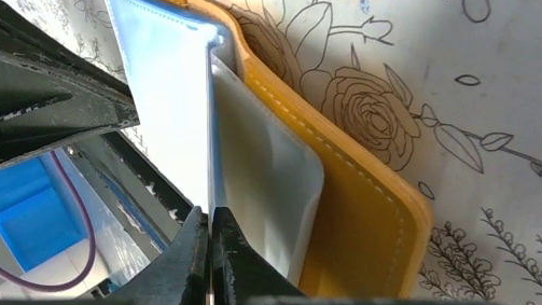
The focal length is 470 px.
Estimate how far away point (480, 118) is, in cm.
8.4
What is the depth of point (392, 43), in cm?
9.2
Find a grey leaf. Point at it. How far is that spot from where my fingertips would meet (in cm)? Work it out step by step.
Where the fingertips would meet: at (212, 214), depth ≈ 14.9 cm
Grey leaf: at (453, 138), depth ≈ 9.1 cm
Forward = object depth - fingertip depth = 9.1 - 14.9 = -5.8 cm
Right of the fingertips ≈ 4.7 cm
Down from the fingertips ≈ -2.2 cm
Total distance = √(forward² + right² + down²) = √((-5.8)² + 4.7² + (-2.2)²) = 7.8 cm
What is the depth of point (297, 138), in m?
0.122
